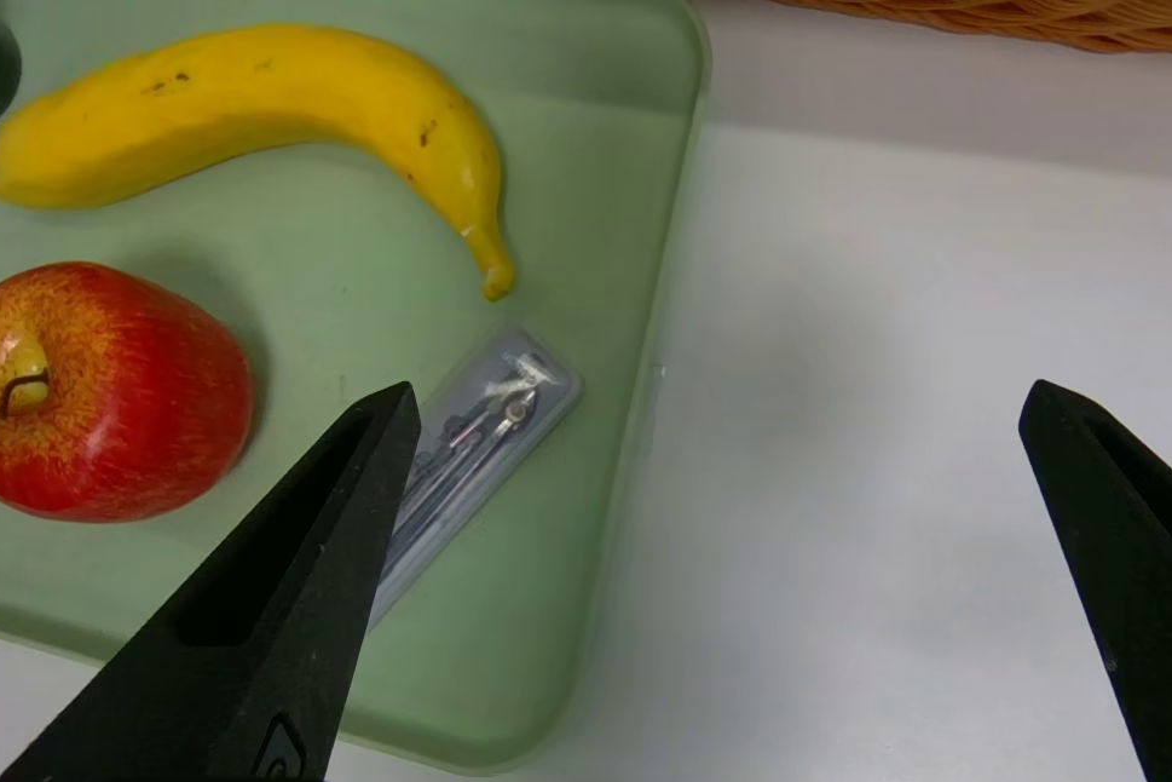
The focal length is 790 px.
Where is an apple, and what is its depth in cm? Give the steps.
Position in the image: (92, 373)
Edges: (48, 517), (135, 277)
Apparent size = sqrt((135 - 48)^2 + (517 - 277)^2) = 255 px
Actual size: about 7.4 cm
Distance = focal length * actual size / apparent size = 790 * 7.4 / 255 = 22.9 cm
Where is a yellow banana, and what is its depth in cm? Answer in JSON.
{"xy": [237, 92], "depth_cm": 25.5}
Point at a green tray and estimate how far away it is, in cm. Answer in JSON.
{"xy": [290, 237], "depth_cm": 28.6}
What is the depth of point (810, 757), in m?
0.244
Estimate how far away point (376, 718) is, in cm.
26.4
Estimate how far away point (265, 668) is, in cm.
7.1
